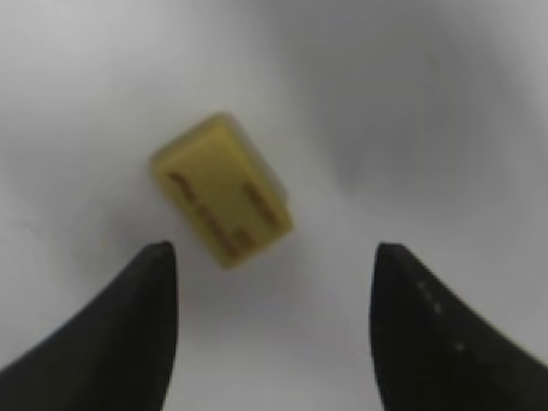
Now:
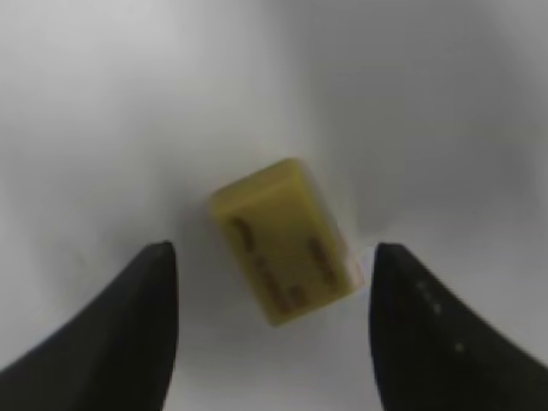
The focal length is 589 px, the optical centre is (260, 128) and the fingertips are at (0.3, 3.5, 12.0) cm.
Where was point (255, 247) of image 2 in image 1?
[195, 198]
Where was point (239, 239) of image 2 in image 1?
[179, 192]
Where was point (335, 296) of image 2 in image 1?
[276, 235]
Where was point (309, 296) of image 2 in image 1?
[253, 237]
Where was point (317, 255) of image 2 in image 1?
[254, 198]
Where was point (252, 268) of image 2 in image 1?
[196, 217]
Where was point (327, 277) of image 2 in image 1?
[266, 217]
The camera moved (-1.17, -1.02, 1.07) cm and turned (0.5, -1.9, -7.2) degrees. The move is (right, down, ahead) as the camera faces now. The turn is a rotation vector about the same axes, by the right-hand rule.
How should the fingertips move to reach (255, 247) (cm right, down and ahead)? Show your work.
Same point in image 1: (195, 198)
Lens distortion: small
With the camera's turn undone = (195, 198) rotated by (-0.5, 1.9, 7.2) degrees = (206, 196)
Parallax in y = 196 − 247 = -51 px
Pixels from centre = 196 − 128 = 68 px
Depth = (focal length × move down − pixels from centre × move ahead) / parallax = (589 × (-1.02) − 68 × 1.07) / (-51) = (-600.78 − 72.76) / (-51) = -673.54 / (-51) = 13.2 cm
Right of the camera = (x − centre x) × depth / focal length = (255 − 260) × 13.2 / 589 = -0.1 cm
Down from the camera = (y − centre y) × depth / focal length = (247 − 128) × 13.2 / 589 = 2.7 cm
Offset = (right, down, depth) − fingertips = (-0.1, 2.7, 13.2) − (0.3, 3.5, 12.0) = (-0.4, -0.8, 1.2) cm
Would closing now pinch that exact spot? maybe
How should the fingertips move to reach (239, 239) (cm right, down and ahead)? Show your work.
Same point in image 1: (179, 192)
Lens distortion: small
With the camera's turn undone = (179, 192) rotated by (-0.5, 1.9, 7.2) degrees = (191, 188)
Parallax in y = 188 − 239 = -51 px
Pixels from centre = 188 − 128 = 60 px
Depth = (focal length × move down − pixels from centre × move ahead) / parallax = (589 × (-1.02) − 60 × 1.07) / (-51) = (-600.78 − 64.2) / (-51) = -664.98 / (-51) = 13.0 cm
Right of the camera = (x − centre x) × depth / focal length = (239 − 260) × 13.0 / 589 = -0.5 cm
Down from the camera = (y − centre y) × depth / focal length = (239 − 128) × 13.0 / 589 = 2.4 cm
Offset = (right, down, depth) − fingertips = (-0.5, 2.4, 13.0) − (0.3, 3.5, 12.0) = (-0.8, -1.1, 1.0) cm
Would closing now pinch that exact spot? maybe
